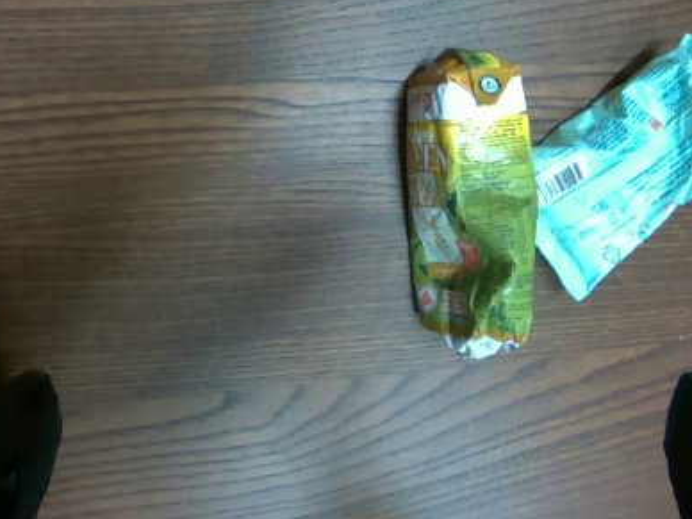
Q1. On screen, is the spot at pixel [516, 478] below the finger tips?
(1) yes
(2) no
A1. 1

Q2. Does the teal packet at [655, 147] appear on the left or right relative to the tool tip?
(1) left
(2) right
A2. 2

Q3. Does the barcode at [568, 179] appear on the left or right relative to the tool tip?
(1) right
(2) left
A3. 1

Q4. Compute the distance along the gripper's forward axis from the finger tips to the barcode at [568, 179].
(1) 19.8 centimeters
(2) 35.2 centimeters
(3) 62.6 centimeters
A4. 1

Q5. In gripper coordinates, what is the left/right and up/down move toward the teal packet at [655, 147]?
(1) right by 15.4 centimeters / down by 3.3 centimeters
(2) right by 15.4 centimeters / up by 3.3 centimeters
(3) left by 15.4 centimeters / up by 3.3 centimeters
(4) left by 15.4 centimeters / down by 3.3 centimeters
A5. 1

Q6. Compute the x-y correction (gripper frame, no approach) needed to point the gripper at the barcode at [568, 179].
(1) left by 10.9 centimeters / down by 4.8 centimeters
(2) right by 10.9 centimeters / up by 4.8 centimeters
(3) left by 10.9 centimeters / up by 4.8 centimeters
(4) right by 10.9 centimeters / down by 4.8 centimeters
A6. 4

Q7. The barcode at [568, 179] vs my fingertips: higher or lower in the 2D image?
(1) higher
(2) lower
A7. 1

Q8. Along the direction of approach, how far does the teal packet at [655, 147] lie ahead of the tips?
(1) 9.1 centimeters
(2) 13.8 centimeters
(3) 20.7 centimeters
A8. 3

